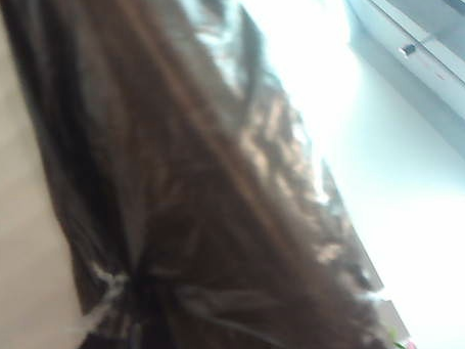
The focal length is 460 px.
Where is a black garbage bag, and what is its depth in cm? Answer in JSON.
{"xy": [207, 230], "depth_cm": 9.0}
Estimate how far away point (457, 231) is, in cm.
437.7
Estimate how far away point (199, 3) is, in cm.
9.8
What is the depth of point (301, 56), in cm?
618.8
